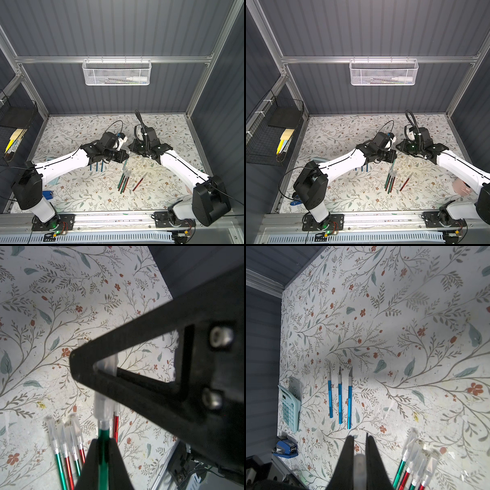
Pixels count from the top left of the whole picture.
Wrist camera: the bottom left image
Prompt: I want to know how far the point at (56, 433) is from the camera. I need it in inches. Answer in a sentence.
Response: From where the picture was taken, the point at (56, 433) is about 7.7 in away.

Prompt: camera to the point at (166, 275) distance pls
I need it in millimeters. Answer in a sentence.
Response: The point at (166, 275) appears at a camera distance of 508 mm.

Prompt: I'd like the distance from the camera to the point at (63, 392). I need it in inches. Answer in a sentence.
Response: From the viewpoint of this photo, the point at (63, 392) is 8.6 in away.

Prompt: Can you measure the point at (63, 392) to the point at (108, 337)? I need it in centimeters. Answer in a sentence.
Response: Measured point to point, the point at (63, 392) and the point at (108, 337) are 19.0 cm apart.

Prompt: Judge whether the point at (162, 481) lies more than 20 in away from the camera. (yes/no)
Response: no

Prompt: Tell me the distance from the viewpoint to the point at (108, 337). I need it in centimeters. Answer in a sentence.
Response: The range from the camera to the point at (108, 337) is 6.1 cm.

